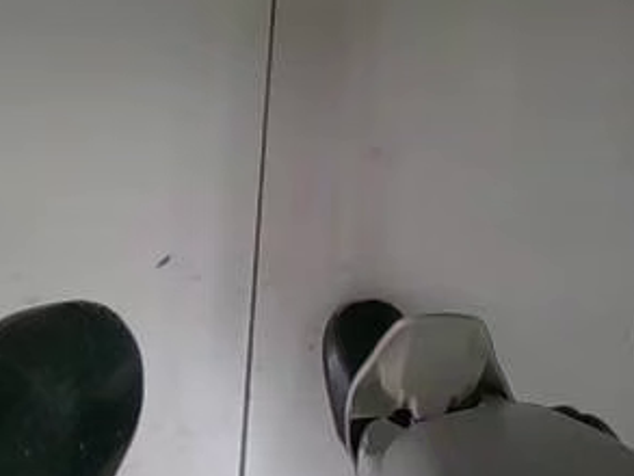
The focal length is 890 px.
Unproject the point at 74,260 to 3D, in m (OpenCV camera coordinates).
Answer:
(-0.165, 0.016, 0.602)

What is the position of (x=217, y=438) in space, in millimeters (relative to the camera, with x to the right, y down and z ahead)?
(-69, 140, 611)

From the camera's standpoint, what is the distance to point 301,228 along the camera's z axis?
621 mm

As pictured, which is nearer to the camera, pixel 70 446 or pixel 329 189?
pixel 70 446

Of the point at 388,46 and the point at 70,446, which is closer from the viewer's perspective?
the point at 70,446

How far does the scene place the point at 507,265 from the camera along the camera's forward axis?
0.629 m

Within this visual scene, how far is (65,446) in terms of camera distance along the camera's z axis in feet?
0.263

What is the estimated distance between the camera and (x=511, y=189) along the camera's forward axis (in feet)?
2.066

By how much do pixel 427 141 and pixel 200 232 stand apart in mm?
171

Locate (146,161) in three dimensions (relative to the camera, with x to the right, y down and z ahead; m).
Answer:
(-0.116, -0.052, 0.605)

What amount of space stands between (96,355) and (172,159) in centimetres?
52.2

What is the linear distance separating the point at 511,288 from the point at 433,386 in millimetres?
319

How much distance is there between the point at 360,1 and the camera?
0.623m

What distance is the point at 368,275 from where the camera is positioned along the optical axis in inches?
24.62

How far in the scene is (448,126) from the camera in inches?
24.67

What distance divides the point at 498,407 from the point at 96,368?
0.661ft

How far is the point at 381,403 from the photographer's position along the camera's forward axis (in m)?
0.338

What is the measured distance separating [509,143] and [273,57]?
17.7 cm

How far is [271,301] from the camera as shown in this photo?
0.620 metres

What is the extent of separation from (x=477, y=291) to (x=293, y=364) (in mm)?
141
